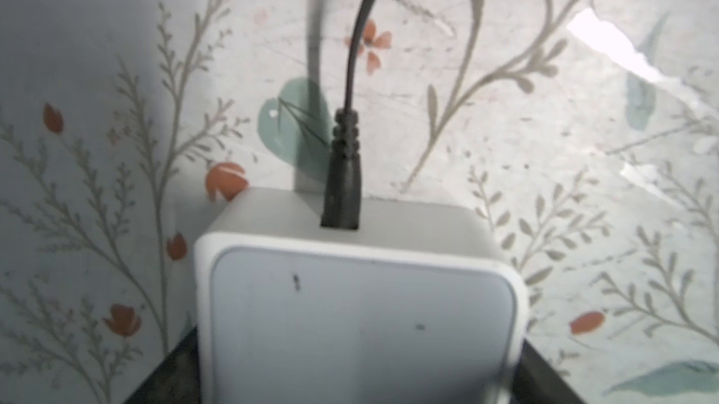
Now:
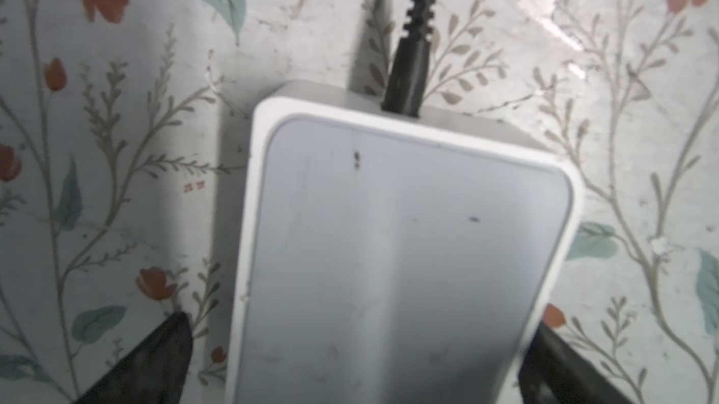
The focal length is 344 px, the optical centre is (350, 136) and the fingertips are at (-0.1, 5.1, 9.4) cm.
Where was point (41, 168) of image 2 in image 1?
[159, 324]
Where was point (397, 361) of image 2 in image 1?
out of view
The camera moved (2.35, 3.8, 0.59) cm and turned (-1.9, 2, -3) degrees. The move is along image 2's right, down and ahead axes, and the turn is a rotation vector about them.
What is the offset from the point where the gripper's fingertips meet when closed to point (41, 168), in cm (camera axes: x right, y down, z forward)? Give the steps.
In image 1: (159, 324)
Lens distortion: small
Corrected for the turn = (159, 324) rotated by (1.9, -2, 3) degrees = (137, 303)
Shift in y = 303 - 168 = 135 px
Pixels from centre = 303 - 136 = 167 px
Depth = (focal length · move down - pixels from centre · move ahead) / shift = (344 · 3.8 - 167 · 0.59) / 135 = (1307.2 - 98.53) / 135 = 1208.67 / 135 = 9.0 cm
Right of the camera = (x - centre x) · depth / focal length = (41 - 350) · 9.0 / 344 = -8.1 cm
Down from the camera = (y - centre y) · depth / focal length = (168 - 136) · 9.0 / 344 = 0.8 cm
From the fingertips = (right, down, depth) - fingertips = (-8.1, 0.8, 9.0) - (-0.1, 5.1, 9.4) = (-8.0, -4.3, -0.4) cm
Between the fingers? no
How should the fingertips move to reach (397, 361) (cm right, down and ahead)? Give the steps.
In image 1: out of view, so can't triangulate
Depth ≈ 8.4 cm
Right of the camera ≈ 1.2 cm
Down from the camera ≈ 5.2 cm
From the fingertips = (right, down, depth) - fingertips = (1.2, 5.2, 8.4) - (-0.1, 5.1, 9.4) = (1.3, 0.1, -1.0) cm
Between the fingers? yes
